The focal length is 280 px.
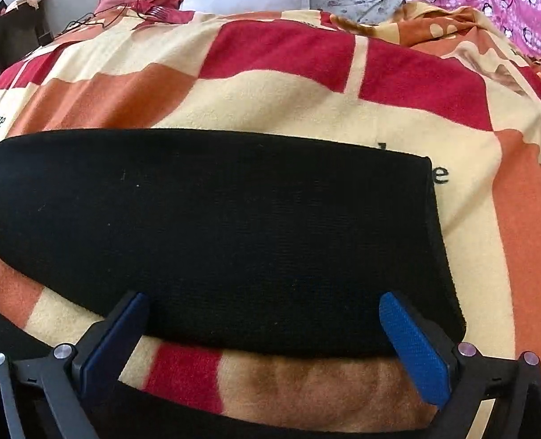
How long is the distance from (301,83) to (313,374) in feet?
0.599

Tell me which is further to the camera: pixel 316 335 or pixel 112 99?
pixel 112 99

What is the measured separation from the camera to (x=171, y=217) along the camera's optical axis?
129 millimetres

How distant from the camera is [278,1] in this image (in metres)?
0.534

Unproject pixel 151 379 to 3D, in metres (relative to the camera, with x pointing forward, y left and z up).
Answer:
(0.094, 0.050, -0.068)

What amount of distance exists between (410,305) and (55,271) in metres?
0.170

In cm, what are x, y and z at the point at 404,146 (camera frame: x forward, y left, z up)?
(17.0, -9.4, 5.0)

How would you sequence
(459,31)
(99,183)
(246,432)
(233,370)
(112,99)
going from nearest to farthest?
(246,432)
(233,370)
(99,183)
(112,99)
(459,31)

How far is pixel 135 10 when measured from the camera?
55.7cm

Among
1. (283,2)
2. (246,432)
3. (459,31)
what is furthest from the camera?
(283,2)

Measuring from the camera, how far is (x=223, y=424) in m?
0.081

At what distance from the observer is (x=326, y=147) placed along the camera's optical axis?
0.147 metres

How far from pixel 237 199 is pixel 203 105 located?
0.091 meters

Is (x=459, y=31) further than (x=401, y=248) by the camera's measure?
Yes

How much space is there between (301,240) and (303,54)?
157mm

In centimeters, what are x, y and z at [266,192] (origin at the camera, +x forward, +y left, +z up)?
(13.5, 0.2, 1.3)

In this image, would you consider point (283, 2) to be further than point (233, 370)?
Yes

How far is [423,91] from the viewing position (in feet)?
0.600

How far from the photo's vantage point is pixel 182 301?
0.109 meters

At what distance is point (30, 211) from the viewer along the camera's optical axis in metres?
0.129

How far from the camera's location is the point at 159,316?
0.348ft

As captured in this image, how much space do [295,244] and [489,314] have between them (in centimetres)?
11.5

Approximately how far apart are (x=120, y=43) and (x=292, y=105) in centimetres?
20.5
